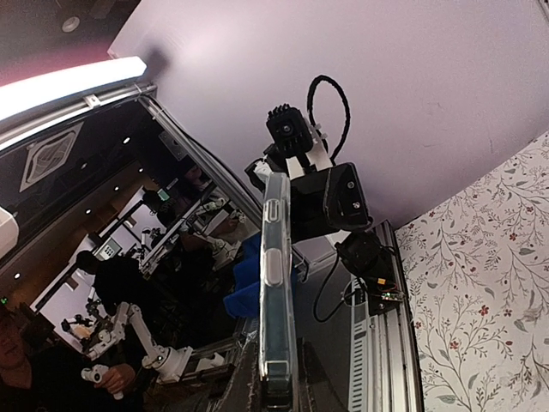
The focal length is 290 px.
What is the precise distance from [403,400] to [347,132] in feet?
1.965

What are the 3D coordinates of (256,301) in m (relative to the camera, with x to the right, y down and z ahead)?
(-0.060, 0.295, 0.858)

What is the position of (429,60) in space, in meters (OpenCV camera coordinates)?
(0.363, -0.341, 0.571)

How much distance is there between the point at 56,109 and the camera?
1.386 feet

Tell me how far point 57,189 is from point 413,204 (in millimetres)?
5092

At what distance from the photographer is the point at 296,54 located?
63.0cm

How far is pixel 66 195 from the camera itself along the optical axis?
4.039 m

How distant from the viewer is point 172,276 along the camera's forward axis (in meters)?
3.595

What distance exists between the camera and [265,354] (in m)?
0.075

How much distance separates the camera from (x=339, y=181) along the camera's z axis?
0.873 feet

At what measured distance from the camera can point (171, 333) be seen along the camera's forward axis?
9.233 ft

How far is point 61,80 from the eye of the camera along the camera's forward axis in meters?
0.400

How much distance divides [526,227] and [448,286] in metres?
0.197

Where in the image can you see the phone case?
(275, 282)

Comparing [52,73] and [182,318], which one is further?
[182,318]

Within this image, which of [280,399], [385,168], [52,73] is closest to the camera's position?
[280,399]

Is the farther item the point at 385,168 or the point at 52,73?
the point at 385,168

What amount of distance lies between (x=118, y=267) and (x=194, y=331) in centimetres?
107.5
